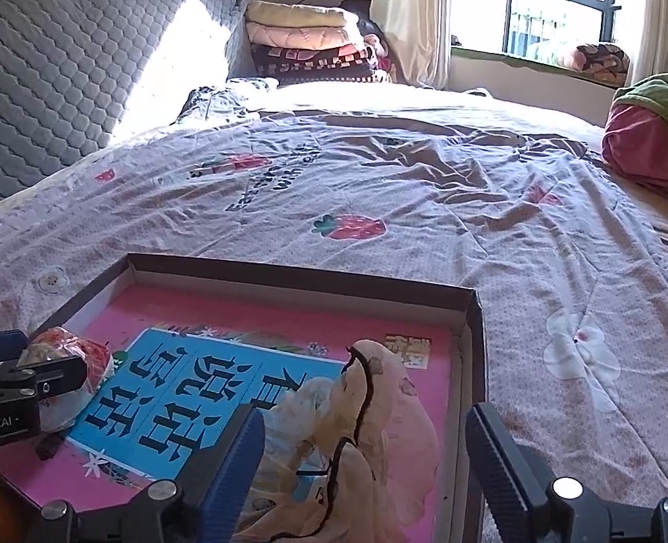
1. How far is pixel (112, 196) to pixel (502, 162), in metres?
Around 0.602 metres, point to point.
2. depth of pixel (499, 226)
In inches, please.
I'd estimate 16.2 inches.
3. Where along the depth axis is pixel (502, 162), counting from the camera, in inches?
I'd estimate 23.2 inches.
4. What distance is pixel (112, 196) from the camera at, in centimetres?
It's 50.8 centimetres away.
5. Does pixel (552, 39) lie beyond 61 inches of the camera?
yes
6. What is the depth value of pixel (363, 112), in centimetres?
Its depth is about 89.3 centimetres.
